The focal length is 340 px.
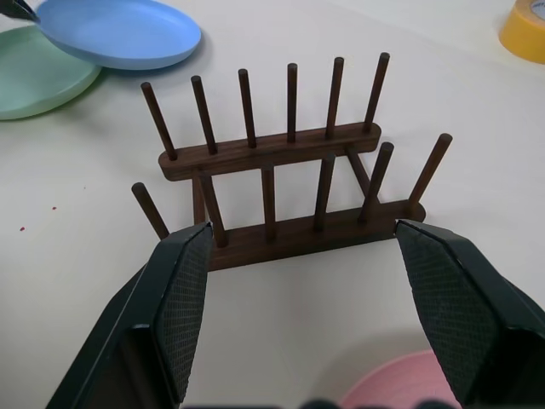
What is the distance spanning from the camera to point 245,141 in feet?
1.066

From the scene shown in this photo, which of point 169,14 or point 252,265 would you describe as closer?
point 252,265

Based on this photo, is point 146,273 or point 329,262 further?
point 329,262

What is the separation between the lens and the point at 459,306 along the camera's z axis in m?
0.071

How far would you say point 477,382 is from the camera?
2.62 inches

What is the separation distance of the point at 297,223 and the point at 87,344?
21.6 cm

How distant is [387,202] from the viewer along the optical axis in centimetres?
27.8

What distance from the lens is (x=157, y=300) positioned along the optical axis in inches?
2.53

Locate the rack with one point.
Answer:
(282, 178)

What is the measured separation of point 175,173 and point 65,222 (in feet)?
0.337

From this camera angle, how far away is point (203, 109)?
0.273 m

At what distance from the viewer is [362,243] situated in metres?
0.268

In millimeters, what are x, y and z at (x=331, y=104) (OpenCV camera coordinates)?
(55, -90, 297)

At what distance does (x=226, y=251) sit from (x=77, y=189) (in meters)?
0.160

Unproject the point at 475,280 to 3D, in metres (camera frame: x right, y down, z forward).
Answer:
(0.042, 0.015, 0.068)

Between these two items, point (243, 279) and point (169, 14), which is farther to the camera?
point (169, 14)

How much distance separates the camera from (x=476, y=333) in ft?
0.218

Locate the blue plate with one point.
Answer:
(119, 33)

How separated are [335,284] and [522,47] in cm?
39.4
